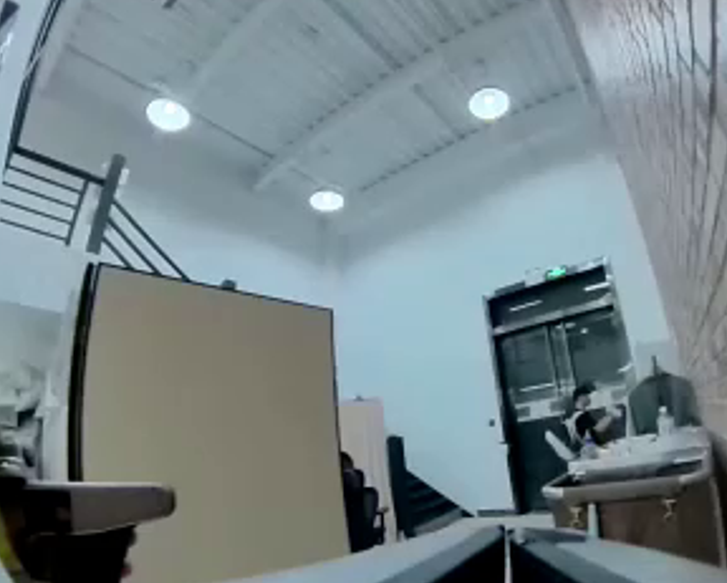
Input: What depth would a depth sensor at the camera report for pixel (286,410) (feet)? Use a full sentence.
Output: The photo places pixel (286,410) at a depth of 4.4 ft.
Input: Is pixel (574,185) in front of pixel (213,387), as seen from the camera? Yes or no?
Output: no
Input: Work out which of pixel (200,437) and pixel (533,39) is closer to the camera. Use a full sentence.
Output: Measured from the camera, the closer of pixel (200,437) and pixel (533,39) is pixel (200,437).
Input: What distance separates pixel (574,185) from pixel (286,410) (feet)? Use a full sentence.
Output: A straight line from pixel (574,185) to pixel (286,410) would be 14.5 ft long.
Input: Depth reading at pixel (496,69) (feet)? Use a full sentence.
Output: The estimated depth of pixel (496,69) from the camera is 13.9 ft.
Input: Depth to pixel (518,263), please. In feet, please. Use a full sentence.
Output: Relative to the camera, pixel (518,263) sits at a depth of 14.8 ft.
